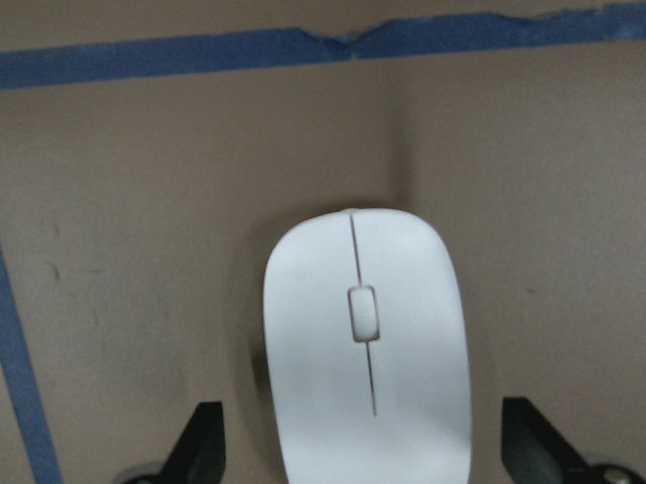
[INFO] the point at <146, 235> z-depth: 14.6 cm
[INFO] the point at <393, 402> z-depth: 13.7 cm
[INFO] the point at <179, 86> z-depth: 13.4 cm
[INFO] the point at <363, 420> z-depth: 13.7 cm
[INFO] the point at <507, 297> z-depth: 15.5 cm
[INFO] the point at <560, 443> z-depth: 11.7 cm
